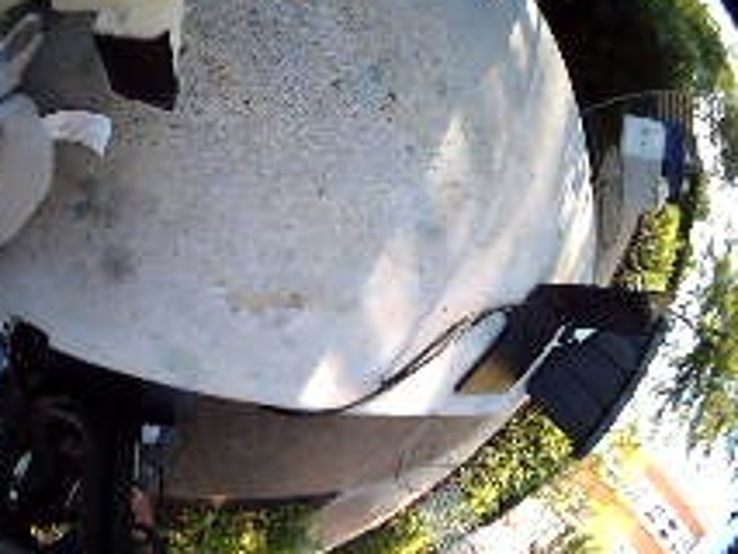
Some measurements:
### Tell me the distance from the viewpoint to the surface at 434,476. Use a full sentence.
The camera is separated from the surface at 434,476 by 297.9 centimeters.

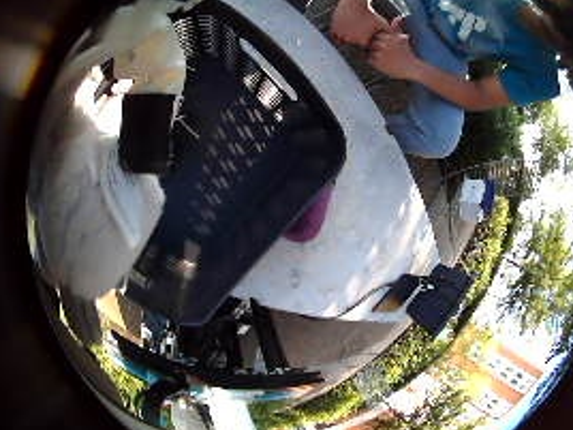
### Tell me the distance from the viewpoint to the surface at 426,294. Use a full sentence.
The camera is separated from the surface at 426,294 by 76.3 centimeters.

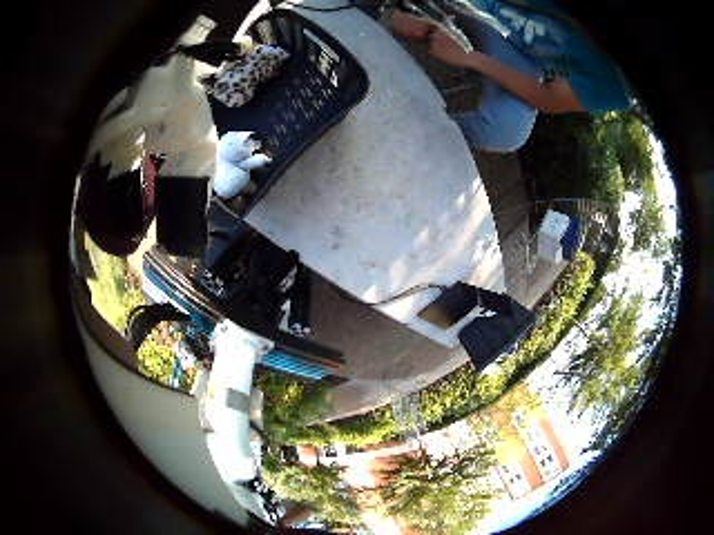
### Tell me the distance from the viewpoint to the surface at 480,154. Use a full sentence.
The camera is separated from the surface at 480,154 by 93.3 centimeters.

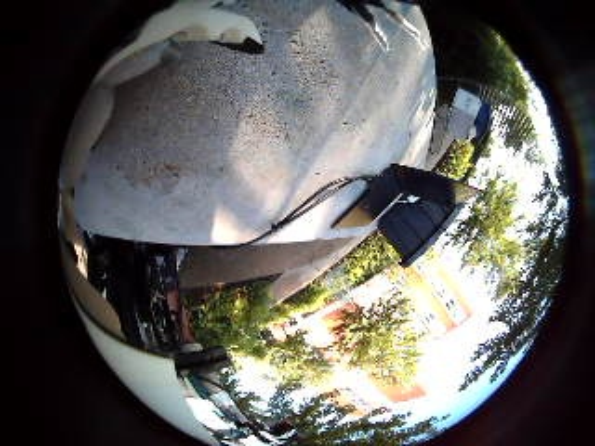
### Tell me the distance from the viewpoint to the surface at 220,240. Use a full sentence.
The camera is separated from the surface at 220,240 by 20.3 centimeters.

